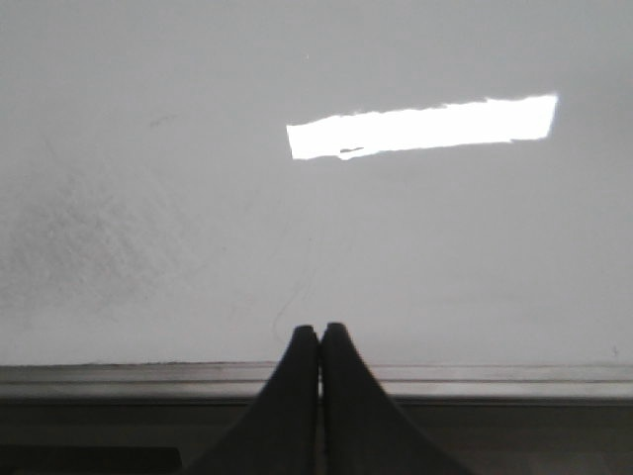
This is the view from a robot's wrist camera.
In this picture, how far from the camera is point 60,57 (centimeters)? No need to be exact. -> Depth: 37 centimeters.
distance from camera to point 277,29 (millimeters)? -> Close to 338 millimeters.
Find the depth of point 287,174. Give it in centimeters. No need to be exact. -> 31 centimeters, roughly.
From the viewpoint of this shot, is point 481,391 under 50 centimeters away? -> Yes.
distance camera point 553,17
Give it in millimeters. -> Its depth is about 304 millimeters.
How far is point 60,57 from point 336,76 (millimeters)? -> About 213 millimeters, straight-line.
